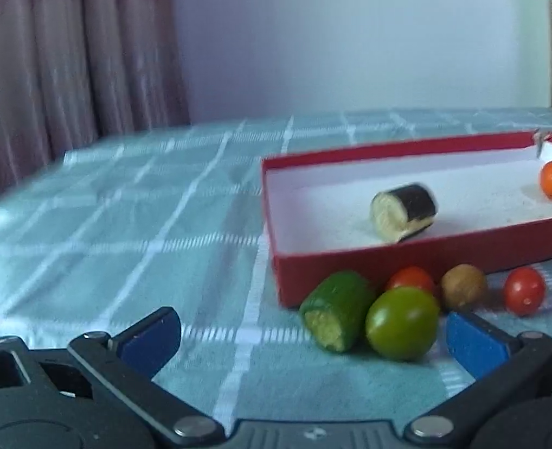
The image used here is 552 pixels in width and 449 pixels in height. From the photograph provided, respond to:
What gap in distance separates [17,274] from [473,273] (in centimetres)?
33.1

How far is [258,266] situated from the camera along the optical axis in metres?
0.266

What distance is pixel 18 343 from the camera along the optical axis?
8.6 centimetres

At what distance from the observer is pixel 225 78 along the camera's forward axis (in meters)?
1.332

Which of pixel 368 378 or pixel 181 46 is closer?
pixel 368 378

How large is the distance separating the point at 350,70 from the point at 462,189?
959 millimetres

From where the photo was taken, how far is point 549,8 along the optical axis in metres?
0.841

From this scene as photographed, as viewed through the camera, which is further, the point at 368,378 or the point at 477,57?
the point at 477,57

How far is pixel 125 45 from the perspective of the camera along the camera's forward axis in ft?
3.799

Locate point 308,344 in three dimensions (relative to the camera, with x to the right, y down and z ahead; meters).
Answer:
(0.015, 0.059, 0.191)

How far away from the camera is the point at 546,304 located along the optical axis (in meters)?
0.187

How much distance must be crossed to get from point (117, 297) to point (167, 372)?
8.7 cm

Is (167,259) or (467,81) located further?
(467,81)

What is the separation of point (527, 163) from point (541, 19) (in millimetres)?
903

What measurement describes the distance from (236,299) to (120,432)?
0.575 feet

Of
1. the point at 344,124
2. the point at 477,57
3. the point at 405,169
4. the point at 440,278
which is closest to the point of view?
the point at 440,278

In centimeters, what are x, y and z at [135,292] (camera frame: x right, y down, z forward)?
(-9.2, 4.5, 25.1)

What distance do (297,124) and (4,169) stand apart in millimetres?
710

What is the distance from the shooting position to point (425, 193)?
0.265 m

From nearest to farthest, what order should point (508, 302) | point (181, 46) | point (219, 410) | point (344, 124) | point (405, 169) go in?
point (219, 410) → point (508, 302) → point (405, 169) → point (344, 124) → point (181, 46)

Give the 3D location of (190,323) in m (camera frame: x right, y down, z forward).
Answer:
(-0.048, 0.054, 0.216)

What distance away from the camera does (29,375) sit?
75 mm

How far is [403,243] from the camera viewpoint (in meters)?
0.206
